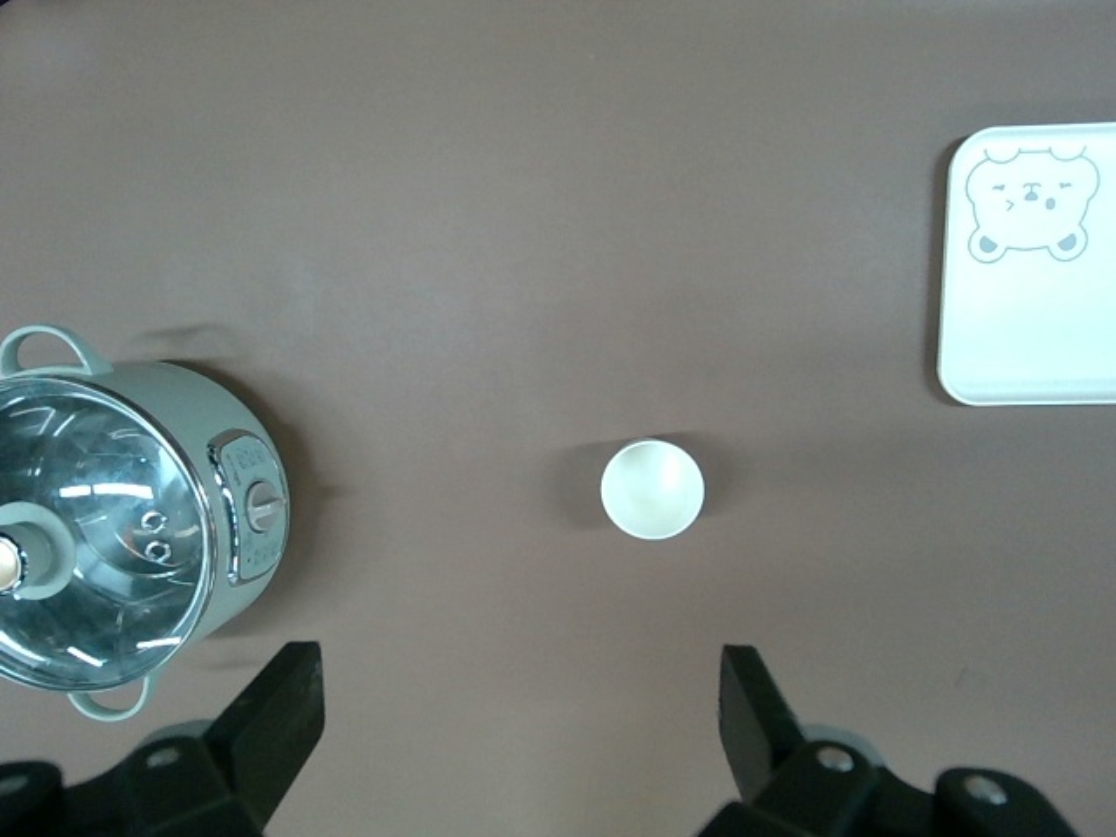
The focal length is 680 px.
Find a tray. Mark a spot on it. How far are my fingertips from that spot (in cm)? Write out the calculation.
Where the fingertips would meet: at (521, 681), depth ≈ 16.4 cm
Tray: at (1029, 332), depth ≈ 55.5 cm
Ahead = object depth − fingertip depth = 55.5 − 16.4 = 39.1 cm
Right of the fingertips ≈ 39.7 cm
Down from the fingertips ≈ -14.0 cm
Total distance = √(ahead² + right² + down²) = √(39.1² + 39.7² + (-14.0)²) = 57.5 cm
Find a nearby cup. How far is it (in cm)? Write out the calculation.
Pixel: (654, 490)
Edge pixels: (600, 489), (705, 489)
Size in pixels = 705 − 600 = 105 px
Physical size ≈ 8.5 cm
Depth = focal length × physical size ÷ size in pixels = 680 × 8.5 ÷ 105 = 55.0 cm
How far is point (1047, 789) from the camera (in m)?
0.614
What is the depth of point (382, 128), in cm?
56.8
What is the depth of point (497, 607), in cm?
62.3
